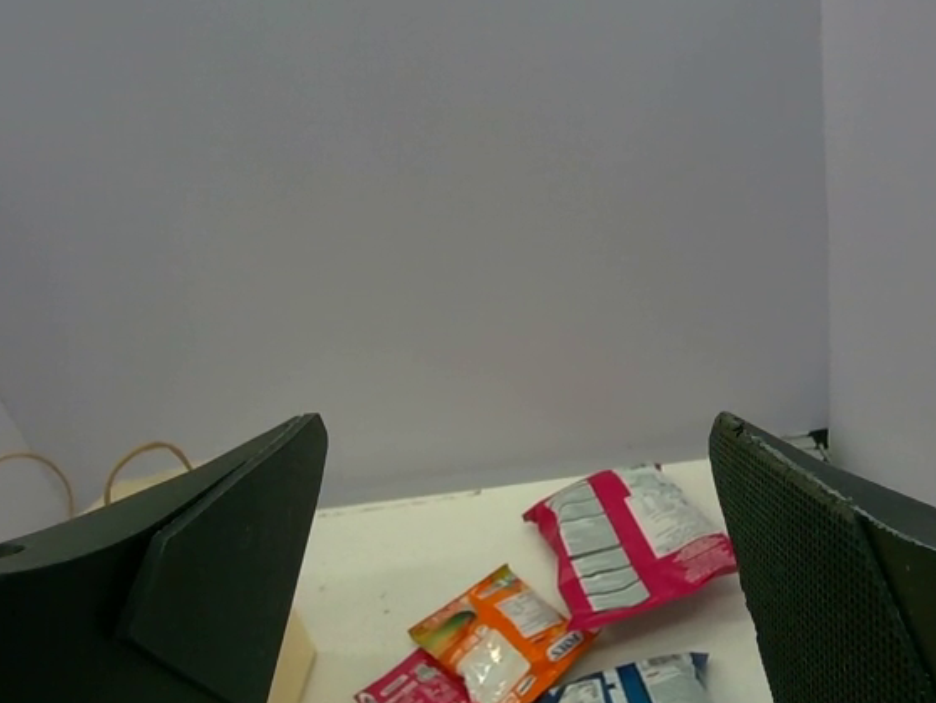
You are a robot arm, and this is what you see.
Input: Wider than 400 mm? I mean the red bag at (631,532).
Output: no
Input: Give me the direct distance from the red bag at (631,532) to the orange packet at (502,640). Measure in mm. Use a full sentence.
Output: Measured in 3D, the distance from the red bag at (631,532) to the orange packet at (502,640) is 178 mm.
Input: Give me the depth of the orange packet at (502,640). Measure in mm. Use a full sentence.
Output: The camera sees the orange packet at (502,640) at a depth of 665 mm.
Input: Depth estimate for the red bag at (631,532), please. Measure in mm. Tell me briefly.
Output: The red bag at (631,532) sits 724 mm from the camera.
